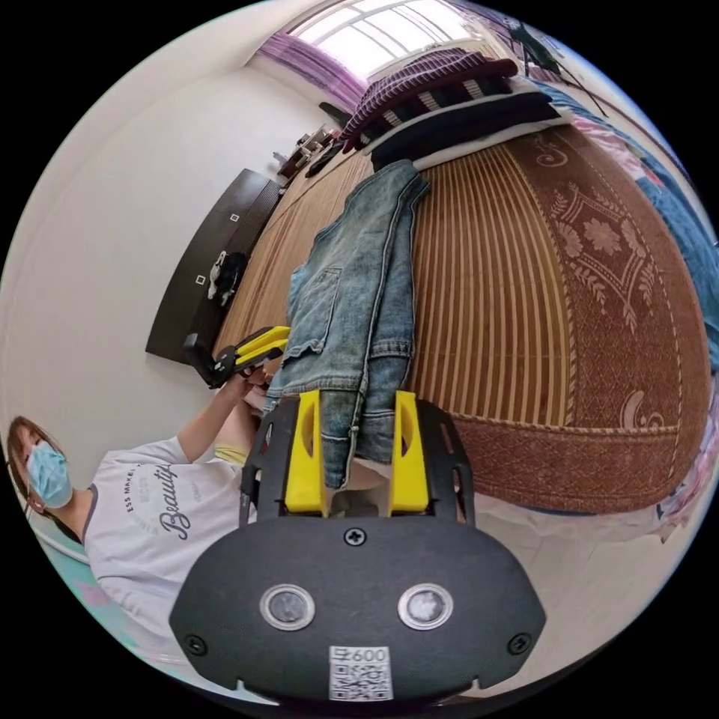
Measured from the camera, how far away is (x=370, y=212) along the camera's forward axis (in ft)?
1.20

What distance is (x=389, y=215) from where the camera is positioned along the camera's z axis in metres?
0.32
